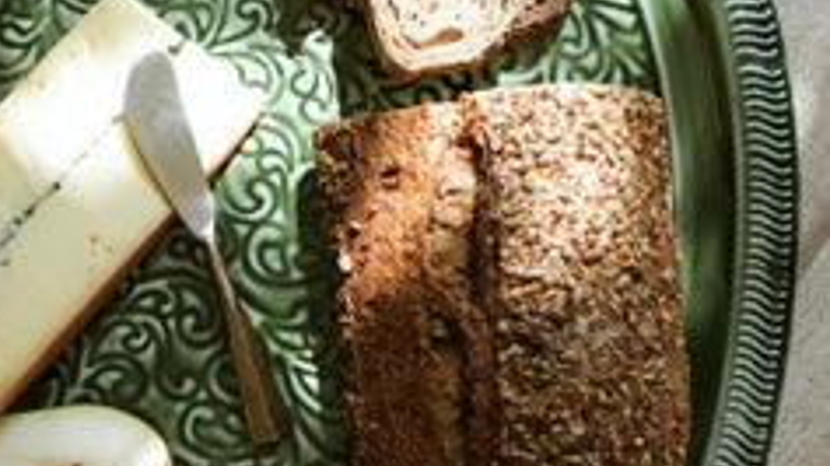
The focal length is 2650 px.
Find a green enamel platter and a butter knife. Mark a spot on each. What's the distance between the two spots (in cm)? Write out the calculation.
Green enamel platter: at (155, 345), depth ~ 86.8 cm
Butter knife: at (201, 222), depth ~ 85.8 cm
Difference in the image plane ~ 4.3 cm
Depth difference = 86.8 - 85.8 = 1.0 cm
Total distance = sqrt(difference in the image plane**2 + depth difference**2) = sqrt(4.3**2 + 1.0**2) = 4.4 cm
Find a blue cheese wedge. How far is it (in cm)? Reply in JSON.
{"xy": [40, 208], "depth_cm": 85.9}
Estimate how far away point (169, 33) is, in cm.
86.2
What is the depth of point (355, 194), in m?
0.849
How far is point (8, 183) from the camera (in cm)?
85.9
